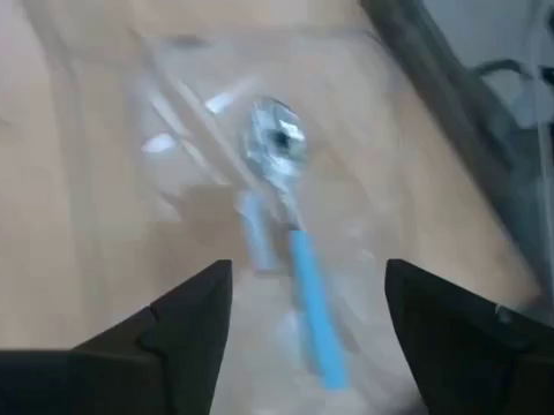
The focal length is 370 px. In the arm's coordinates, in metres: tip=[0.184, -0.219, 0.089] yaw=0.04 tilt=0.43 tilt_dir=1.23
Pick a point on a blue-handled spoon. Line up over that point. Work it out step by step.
Blue-handled spoon: pixel (293, 241)
Going straight down, the gripper lands at: (264, 249)
Gap right in the picture ≈ 0.015 m
Gap up in the picture ≈ 0.003 m
Picture right, in the arm's axes = (cos(yaw), sin(yaw)) = (cos(0.04), sin(0.04)) = (0.999, 0.040)
Picture up, in the arm's axes = (-sin(yaw), cos(yaw)) = (-0.040, 0.999)
Move = gap right × picture right + gap up × picture up = 0.015 × (0.999, 0.040) + 0.003 × (-0.040, 0.999) = (0.015, 0.004) m
New position = tip + move = (0.184, -0.219) + (0.015, 0.004) = (0.199, -0.215) m
Distance to move = √(0.015² + 0.004²) = 0.016 m
Lined up before moving (within 0.02 m)? 0.016 < 0.02, so yes
